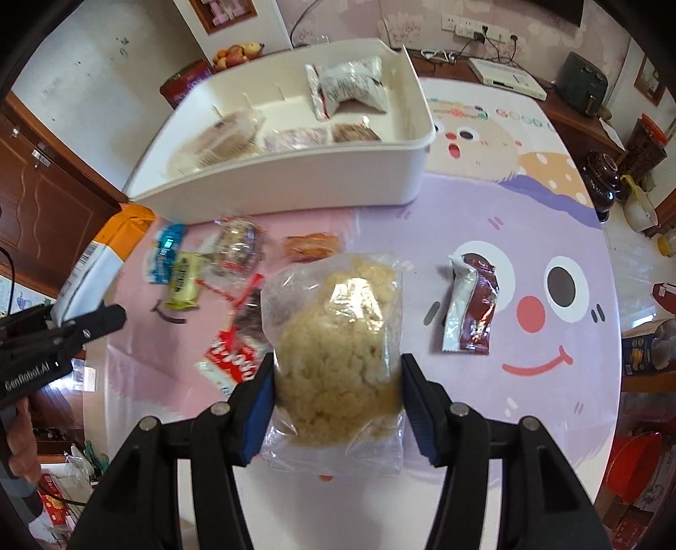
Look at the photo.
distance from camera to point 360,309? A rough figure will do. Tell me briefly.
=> Point 360,309 lies at roughly 11cm from the camera.
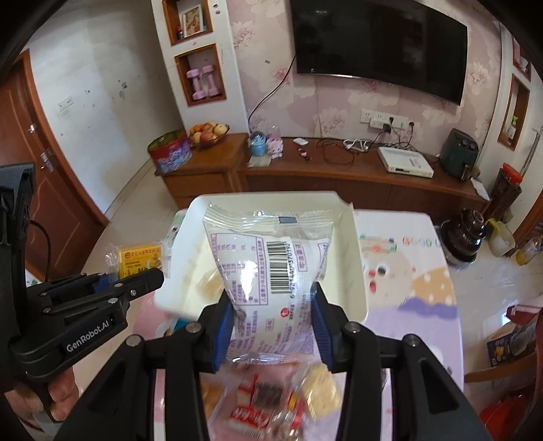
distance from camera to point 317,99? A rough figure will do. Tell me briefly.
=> Point 317,99 lies at roughly 105cm from the camera.
